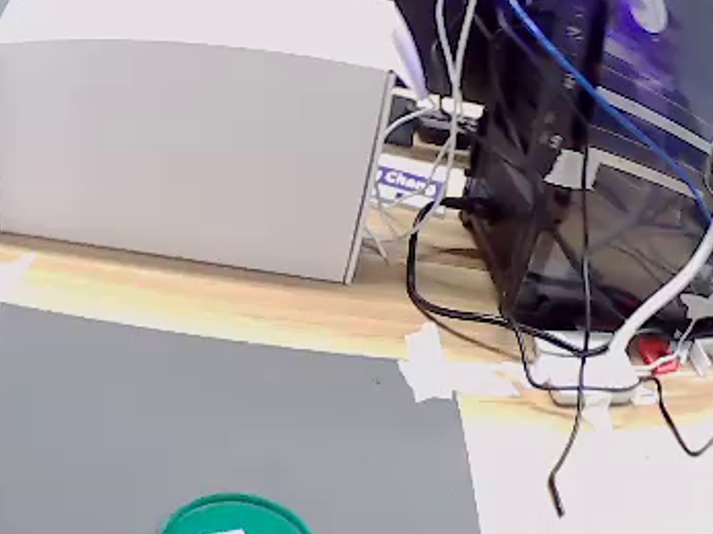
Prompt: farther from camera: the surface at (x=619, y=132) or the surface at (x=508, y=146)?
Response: The surface at (x=508, y=146).

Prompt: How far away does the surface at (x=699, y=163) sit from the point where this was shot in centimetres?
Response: 42.9 cm.

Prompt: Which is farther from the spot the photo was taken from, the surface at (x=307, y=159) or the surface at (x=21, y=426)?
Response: The surface at (x=307, y=159).

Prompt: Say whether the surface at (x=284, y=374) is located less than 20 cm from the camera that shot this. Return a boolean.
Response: False

